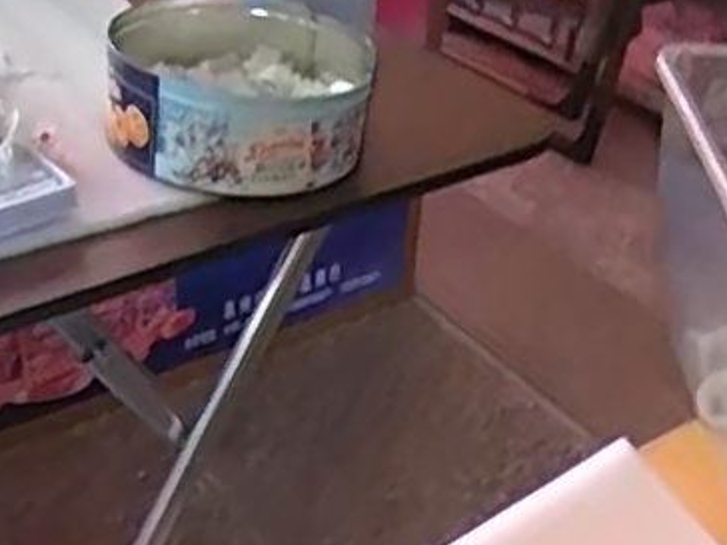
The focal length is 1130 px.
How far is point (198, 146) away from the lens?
0.738 m

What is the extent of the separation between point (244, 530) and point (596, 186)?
1112 millimetres

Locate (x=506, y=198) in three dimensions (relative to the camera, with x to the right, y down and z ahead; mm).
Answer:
(262, -136, 2108)

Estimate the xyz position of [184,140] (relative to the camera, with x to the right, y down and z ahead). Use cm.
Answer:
(-11.7, -8.6, 73.6)

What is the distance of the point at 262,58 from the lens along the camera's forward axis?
875 mm

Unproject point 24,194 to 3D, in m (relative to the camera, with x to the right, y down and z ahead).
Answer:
(-0.213, -0.049, 0.703)

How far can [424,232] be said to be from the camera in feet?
6.375

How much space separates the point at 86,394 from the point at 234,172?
926 mm

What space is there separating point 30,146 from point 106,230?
8.0 centimetres

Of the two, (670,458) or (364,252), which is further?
(364,252)

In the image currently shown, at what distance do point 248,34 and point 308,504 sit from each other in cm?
84.6

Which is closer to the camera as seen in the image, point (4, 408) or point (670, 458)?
point (670, 458)

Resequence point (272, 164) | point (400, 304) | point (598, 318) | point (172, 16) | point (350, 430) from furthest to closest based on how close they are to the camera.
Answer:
point (598, 318)
point (400, 304)
point (350, 430)
point (172, 16)
point (272, 164)

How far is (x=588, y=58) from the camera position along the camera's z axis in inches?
88.36

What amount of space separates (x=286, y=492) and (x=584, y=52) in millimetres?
1132

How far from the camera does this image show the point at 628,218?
2.237 metres

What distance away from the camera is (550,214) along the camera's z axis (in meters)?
2.152

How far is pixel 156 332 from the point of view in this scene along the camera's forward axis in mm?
1592

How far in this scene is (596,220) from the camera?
7.237 feet

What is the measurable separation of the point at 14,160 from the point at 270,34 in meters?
0.255

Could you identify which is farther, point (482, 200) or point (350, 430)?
point (482, 200)

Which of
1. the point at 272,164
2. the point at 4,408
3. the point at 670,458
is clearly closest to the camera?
the point at 670,458

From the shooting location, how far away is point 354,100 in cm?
76.5
